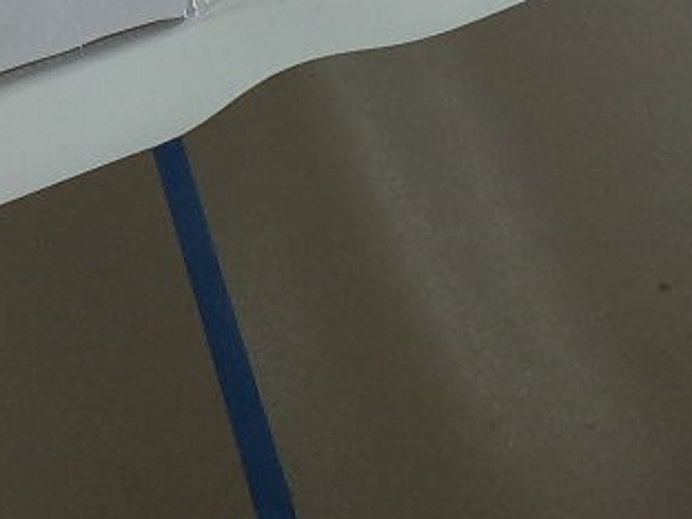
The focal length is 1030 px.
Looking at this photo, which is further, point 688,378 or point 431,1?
point 431,1

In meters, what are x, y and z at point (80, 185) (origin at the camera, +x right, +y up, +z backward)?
(-0.085, 0.024, -0.346)

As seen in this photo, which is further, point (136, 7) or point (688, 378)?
point (136, 7)

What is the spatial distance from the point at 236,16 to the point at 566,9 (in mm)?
218

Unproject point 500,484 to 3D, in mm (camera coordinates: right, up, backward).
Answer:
(40, -59, -269)

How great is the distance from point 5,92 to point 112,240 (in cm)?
21.8

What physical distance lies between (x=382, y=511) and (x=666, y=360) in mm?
86

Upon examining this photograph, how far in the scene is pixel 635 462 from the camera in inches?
10.37

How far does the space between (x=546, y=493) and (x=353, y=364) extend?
6.5 cm

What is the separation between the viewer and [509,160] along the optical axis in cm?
31.5

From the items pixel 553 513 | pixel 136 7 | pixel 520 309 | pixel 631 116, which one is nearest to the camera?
pixel 553 513

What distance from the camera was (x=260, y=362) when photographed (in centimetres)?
30.2

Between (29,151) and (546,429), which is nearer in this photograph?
(546,429)

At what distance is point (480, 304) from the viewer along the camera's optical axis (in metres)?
0.29

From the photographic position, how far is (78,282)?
0.33m

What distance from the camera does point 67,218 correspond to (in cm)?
34.1

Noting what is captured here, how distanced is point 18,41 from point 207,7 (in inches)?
3.74

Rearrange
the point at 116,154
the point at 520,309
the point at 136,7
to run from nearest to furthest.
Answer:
the point at 520,309 < the point at 116,154 < the point at 136,7

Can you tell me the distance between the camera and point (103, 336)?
31.8 cm

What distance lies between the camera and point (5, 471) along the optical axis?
0.30 meters

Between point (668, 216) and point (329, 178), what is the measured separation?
105 mm

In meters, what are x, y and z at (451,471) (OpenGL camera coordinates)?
(0.028, -0.056, -0.274)

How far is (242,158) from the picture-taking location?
33.6 cm
